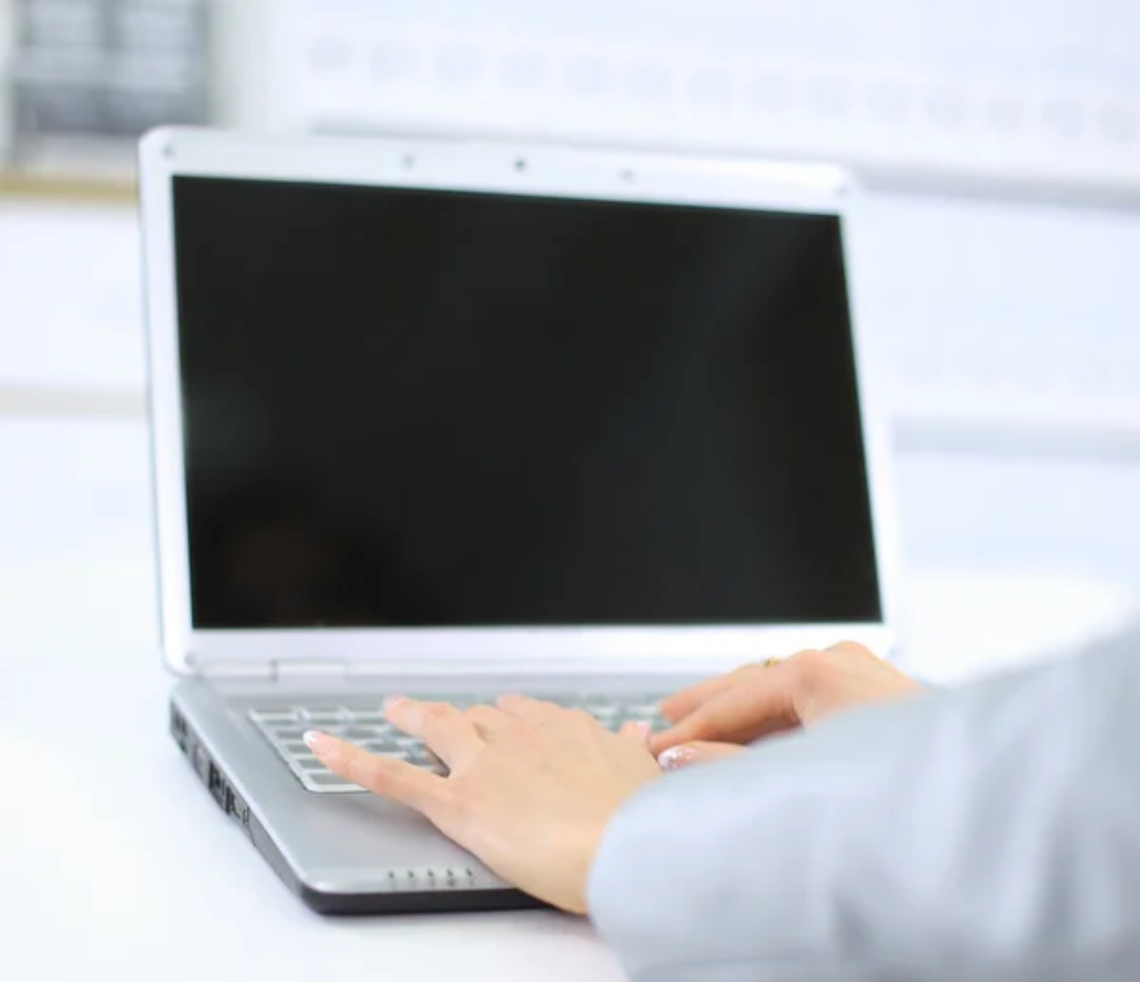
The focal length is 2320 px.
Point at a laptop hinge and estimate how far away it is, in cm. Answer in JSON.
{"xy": [276, 671], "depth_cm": 112.2}
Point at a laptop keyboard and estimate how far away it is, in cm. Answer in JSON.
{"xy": [398, 741], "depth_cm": 98.6}
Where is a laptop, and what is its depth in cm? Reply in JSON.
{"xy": [483, 454], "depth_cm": 118.0}
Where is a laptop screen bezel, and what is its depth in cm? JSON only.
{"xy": [489, 181], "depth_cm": 122.5}
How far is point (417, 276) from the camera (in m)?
1.191
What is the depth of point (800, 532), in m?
1.216
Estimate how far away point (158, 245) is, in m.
1.146
